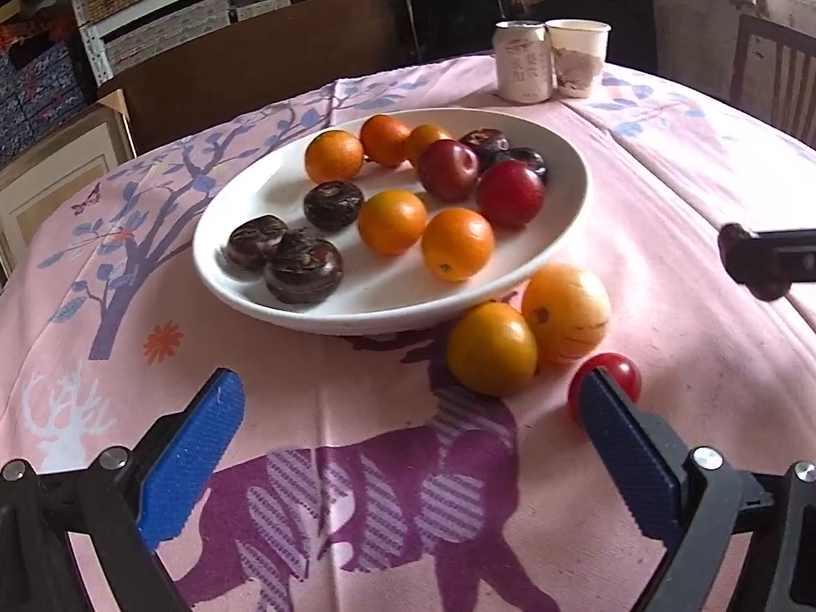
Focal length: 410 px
**Question:** Which side of centre would the paper cup appear on in a copy of this photo wrongly mirrored left-to-right once, left or right?
**Answer:** left

**Question:** If you slide a card upward over the picture from the bottom, which of the paper cup or the orange tomato located at x=458, y=239 disappears sooner?
**Answer:** the orange tomato

**Question:** If a robot cleared objects in order of distance from the camera, farthest first, would the paper cup be cleared before the orange tomato located at x=458, y=239?
**Answer:** yes

**Question:** If pixel rows were numbered from the bottom of the photo upward, which of the paper cup or the orange tomato located at x=458, y=239 would sit on a lower-numbered row?
**Answer:** the orange tomato

